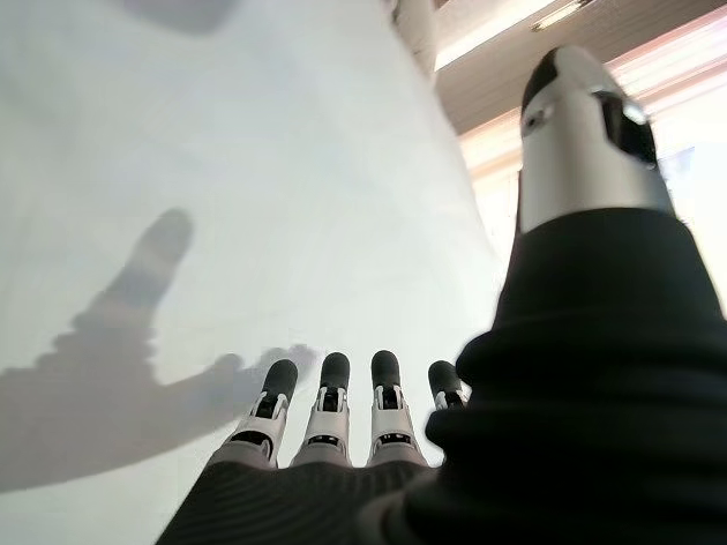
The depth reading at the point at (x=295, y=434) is 217 millimeters.
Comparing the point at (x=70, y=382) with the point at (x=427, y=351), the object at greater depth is the point at (x=427, y=351).
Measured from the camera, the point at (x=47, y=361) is 155 millimeters away.
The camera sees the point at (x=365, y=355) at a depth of 280 millimeters.
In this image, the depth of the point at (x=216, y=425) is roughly 196 millimeters.
